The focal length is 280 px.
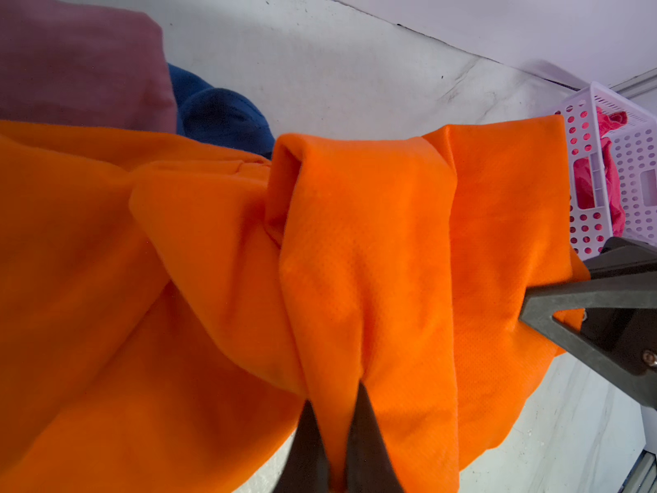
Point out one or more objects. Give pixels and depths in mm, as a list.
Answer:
- blue t-shirt [219,116]: 187 mm
- mauve-pink t-shirt [53,59]: 118 mm

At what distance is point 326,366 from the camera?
0.073 metres

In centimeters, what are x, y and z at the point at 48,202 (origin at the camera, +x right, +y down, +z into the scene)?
(-9.1, -1.4, 9.5)

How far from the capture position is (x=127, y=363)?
0.106 meters

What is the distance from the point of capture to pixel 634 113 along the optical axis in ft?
1.504

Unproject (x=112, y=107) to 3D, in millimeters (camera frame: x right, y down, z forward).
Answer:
(-99, -60, 131)

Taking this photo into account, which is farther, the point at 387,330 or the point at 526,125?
the point at 526,125

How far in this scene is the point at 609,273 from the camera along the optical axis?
0.140 metres

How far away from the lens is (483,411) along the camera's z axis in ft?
0.474

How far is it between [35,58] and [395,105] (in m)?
0.269

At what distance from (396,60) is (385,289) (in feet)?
0.999

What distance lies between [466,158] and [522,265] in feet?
0.192

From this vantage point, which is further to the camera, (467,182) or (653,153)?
(653,153)

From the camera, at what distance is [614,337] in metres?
0.144

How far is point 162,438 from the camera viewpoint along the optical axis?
108 mm

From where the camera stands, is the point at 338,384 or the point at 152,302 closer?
the point at 338,384

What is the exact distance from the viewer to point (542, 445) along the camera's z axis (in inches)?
14.75

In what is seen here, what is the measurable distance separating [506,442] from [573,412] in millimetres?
191
